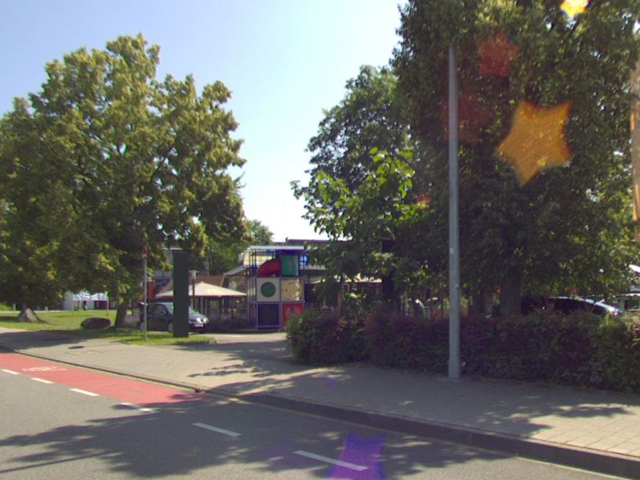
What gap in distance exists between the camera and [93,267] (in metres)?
20.8

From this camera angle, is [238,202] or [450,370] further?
[238,202]

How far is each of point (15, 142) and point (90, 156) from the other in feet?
8.25

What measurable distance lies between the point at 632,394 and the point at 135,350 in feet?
44.5

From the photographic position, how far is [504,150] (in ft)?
35.4

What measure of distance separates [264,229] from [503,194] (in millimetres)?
52969

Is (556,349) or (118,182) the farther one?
(118,182)

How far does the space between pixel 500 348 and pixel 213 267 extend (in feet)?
237

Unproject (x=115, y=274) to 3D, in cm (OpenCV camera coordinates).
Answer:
(-674, 114, 2160)

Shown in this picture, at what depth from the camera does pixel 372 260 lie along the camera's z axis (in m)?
13.6

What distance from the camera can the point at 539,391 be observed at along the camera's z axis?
8660 millimetres

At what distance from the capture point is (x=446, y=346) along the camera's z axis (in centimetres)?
1034

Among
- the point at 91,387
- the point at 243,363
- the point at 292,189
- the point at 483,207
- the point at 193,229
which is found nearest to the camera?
the point at 483,207

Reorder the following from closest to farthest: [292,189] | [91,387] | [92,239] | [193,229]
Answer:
[91,387] < [92,239] < [292,189] < [193,229]

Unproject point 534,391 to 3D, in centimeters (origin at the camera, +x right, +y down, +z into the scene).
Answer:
(302, 207, 860)

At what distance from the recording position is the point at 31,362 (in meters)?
16.0

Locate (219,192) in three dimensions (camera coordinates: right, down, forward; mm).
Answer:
(-3776, -1717, 24718)

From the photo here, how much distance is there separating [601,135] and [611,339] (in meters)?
3.12

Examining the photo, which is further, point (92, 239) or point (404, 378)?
point (92, 239)

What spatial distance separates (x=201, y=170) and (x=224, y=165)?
1448 millimetres

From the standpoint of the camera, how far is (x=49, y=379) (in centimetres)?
1264

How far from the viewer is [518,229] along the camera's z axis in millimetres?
10932

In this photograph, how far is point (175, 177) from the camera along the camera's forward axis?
23.6 metres
